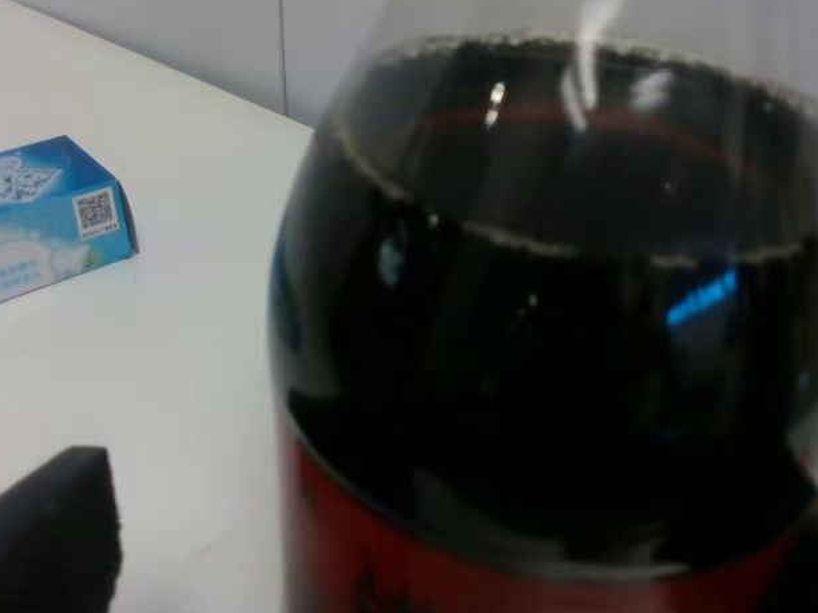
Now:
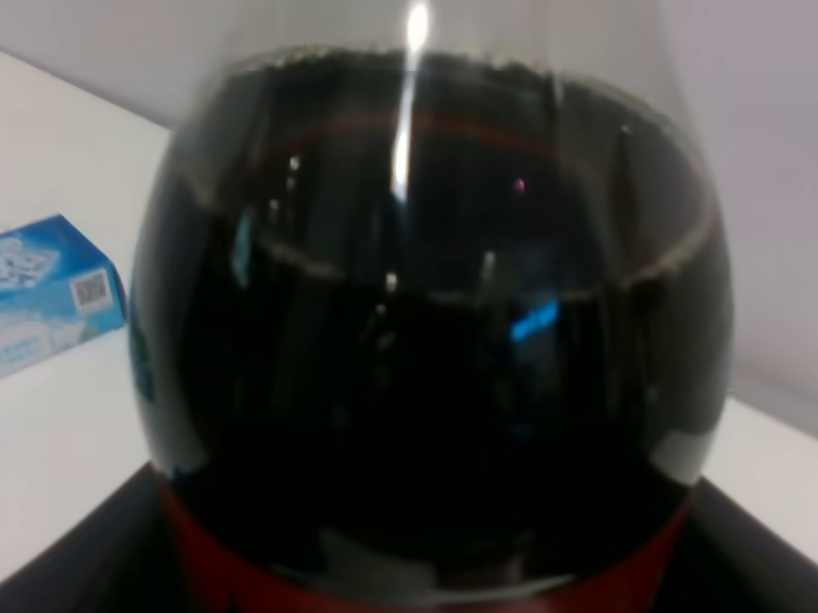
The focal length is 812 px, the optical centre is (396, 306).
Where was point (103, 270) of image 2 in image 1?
[109, 189]
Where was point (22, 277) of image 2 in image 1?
[19, 192]
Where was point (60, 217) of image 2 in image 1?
[65, 137]
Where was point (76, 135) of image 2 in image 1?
[88, 77]
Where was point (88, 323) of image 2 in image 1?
[93, 249]
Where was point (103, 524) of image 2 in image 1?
on the gripper
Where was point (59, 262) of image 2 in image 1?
[60, 179]
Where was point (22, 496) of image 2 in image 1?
[12, 422]
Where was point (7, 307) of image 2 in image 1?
[2, 223]
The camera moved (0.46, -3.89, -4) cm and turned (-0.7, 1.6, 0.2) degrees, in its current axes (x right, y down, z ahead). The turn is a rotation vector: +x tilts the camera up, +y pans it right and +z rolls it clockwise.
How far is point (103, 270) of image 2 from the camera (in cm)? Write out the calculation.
Same point in image 1: (109, 189)
Lens distortion: small
Without the rotation = (109, 189) rotated by (0.7, -1.6, -0.2) degrees = (82, 179)
Parallax in y = 179 - 270 = -91 px
Pixels from centre = 179 - 306 = -127 px
Depth = (focal length * move down - pixels from centre * move ahead) / parallax = (812 * (-3.89) - (-127) * (-4)) / (-91) = (-3158.68 - 508) / (-91) = -3666.68 / (-91) = 40.3 cm
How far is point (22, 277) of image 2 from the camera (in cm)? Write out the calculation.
Same point in image 1: (19, 192)
Lens distortion: small
Without the rotation = (19, 192) rotated by (0.7, -1.6, -0.2) degrees = (-10, 182)
Parallax in y = 182 - 277 = -95 px
Pixels from centre = 182 - 306 = -124 px
Depth = (focal length * move down - pixels from centre * move ahead) / parallax = (812 * (-3.89) - (-124) * (-4)) / (-95) = (-3158.68 - 496) / (-95) = -3654.68 / (-95) = 38.5 cm
